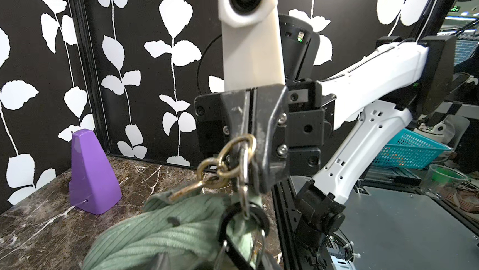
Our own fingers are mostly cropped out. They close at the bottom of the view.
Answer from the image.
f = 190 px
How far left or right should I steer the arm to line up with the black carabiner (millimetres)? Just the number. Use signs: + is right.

+14

